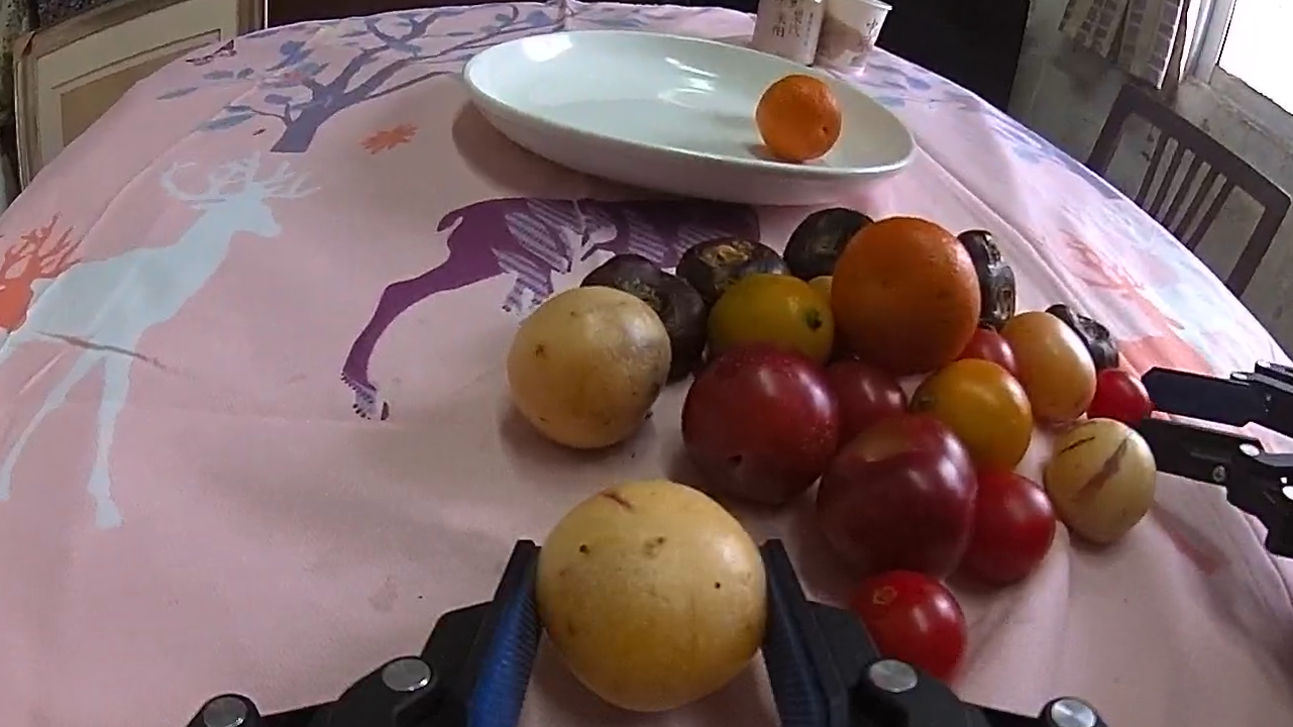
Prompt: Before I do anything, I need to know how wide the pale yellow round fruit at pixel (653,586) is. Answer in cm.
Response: 4 cm

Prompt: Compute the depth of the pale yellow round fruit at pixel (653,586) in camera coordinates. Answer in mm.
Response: 94 mm

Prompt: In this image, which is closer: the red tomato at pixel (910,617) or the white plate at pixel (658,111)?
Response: the red tomato

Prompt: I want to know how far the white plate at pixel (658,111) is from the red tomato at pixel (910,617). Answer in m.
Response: 0.33 m

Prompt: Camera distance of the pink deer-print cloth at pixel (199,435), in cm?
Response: 14 cm

